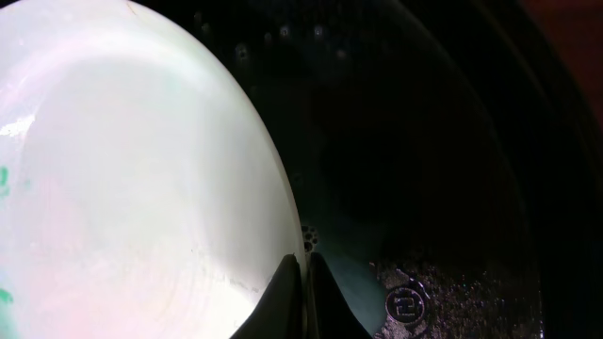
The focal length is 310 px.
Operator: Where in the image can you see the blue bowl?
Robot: not visible
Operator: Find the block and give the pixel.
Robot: not in view
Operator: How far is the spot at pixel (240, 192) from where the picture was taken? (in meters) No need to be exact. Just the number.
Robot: 0.11
